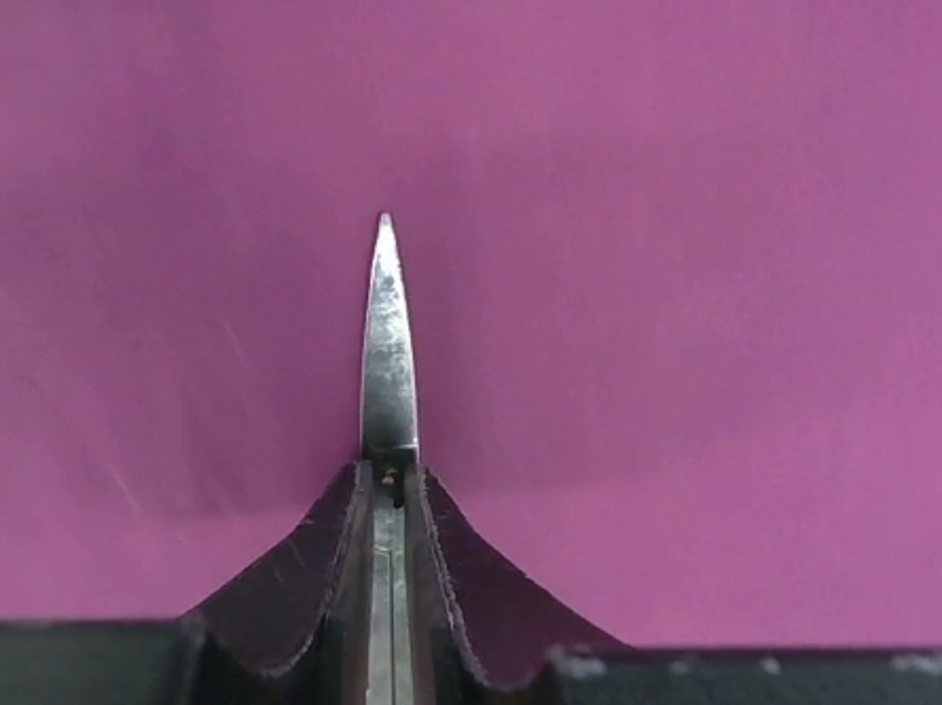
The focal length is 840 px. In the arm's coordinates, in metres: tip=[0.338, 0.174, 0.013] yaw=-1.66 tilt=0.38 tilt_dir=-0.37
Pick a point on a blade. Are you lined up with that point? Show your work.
Blade: pixel (384, 341)
Spot straight below the gripper: (388, 486)
Offset right in the image ≈ -0.001 m
Offset up in the image ≈ 0.029 m
Image right, in the arm's axes = (cos(yaw), sin(yaw)) = (cos(-1.66), sin(-1.66)) = (-0.089, -0.996)
Image up, in the arm's axes = (-sin(yaw), cos(yaw)) = (0.996, -0.089)
Move = offset right × image right + offset up × image up = -0.001 × (-0.089, -0.996) + 0.029 × (0.996, -0.089) = (0.029, -0.002) m
New position = tip + move = (0.338, 0.174) + (0.029, -0.002) = (0.367, 0.172) m
Length of the move = √(0.029² + (-0.002)²) = 0.029 m
Lined up (within 0.02 m)? 0.029 ≥ 0.02, so no
